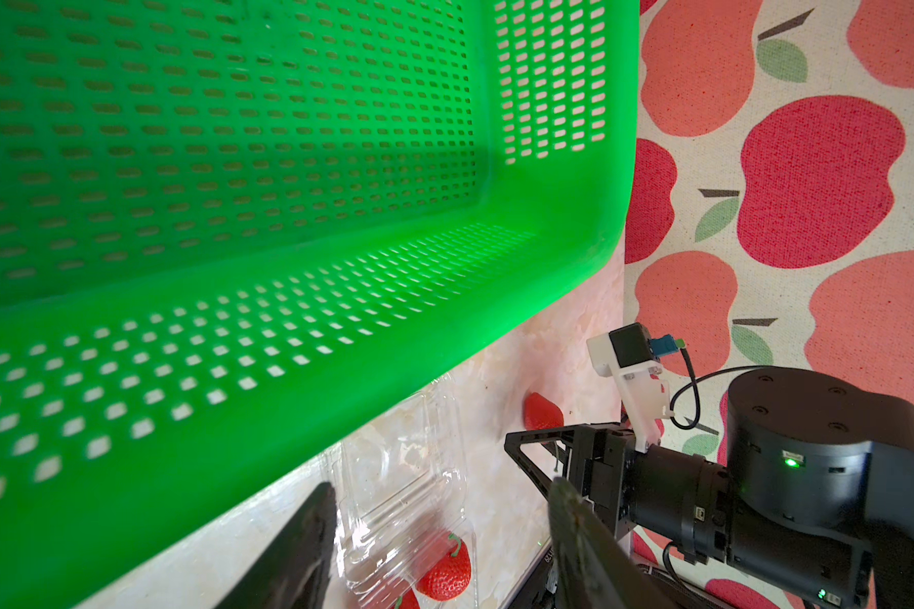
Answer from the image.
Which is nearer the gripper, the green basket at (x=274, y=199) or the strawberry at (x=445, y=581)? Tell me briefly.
The green basket.
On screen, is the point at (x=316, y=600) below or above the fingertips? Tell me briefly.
The point at (x=316, y=600) appears below the fingertips in the shot.
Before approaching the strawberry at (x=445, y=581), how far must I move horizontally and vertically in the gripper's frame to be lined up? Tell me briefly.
Move 0.5 cm right and 17.7 cm down.
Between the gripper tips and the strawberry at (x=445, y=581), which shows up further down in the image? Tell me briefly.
In the image, the strawberry at (x=445, y=581) appears further down.
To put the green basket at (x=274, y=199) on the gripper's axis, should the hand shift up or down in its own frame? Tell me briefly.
Move the gripper up.
